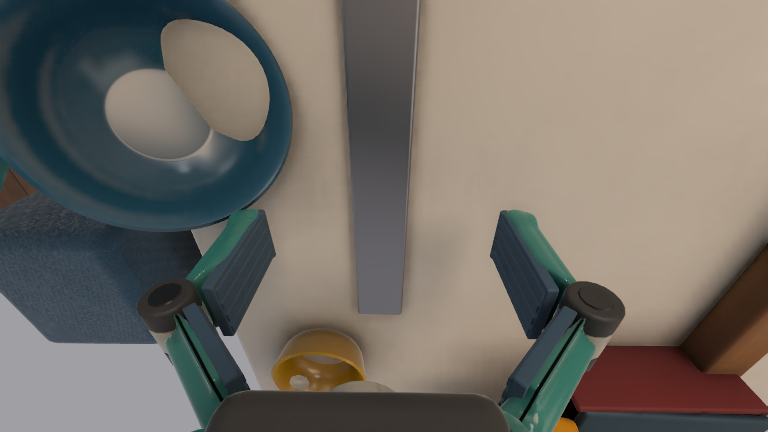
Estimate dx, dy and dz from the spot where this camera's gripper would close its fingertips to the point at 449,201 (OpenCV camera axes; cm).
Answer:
(3.6, -1.5, 3.2)

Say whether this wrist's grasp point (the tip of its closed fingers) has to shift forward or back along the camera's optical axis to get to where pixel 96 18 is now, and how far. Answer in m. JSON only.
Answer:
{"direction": "back", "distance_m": 0.024}

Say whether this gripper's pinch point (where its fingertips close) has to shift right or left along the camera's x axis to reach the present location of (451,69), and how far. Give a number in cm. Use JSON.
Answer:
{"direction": "right", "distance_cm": 2.9}

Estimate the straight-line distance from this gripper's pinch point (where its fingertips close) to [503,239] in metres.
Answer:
0.050

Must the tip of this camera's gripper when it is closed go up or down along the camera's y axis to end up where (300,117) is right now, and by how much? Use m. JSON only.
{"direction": "up", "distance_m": 0.052}

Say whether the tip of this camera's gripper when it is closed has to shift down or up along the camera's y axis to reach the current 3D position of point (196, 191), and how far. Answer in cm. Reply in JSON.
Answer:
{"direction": "up", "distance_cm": 1.8}

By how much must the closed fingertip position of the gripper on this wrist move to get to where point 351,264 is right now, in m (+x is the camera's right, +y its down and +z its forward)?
(-0.019, 0.023, 0.058)

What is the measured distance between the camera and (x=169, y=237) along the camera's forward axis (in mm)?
1141

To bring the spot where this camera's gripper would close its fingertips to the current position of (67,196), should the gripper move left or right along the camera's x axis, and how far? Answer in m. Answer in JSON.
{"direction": "left", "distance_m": 0.098}

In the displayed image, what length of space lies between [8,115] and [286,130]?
0.082 meters

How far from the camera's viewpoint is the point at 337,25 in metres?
0.124

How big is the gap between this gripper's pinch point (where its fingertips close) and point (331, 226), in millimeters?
52

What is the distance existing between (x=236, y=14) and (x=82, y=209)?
0.283 feet

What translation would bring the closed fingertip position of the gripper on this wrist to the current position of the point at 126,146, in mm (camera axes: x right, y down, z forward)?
(-106, -36, -6)

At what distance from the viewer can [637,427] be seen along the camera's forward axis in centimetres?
20.2

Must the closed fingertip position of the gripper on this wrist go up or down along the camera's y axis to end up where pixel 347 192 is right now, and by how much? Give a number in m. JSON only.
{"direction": "up", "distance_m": 0.019}

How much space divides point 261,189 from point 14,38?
0.082m

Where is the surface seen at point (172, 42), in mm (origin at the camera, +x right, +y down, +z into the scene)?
(-87, -71, 128)

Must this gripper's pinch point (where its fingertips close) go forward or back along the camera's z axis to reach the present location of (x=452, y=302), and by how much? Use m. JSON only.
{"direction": "forward", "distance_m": 0.076}

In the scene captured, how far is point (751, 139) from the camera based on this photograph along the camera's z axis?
5.77 inches
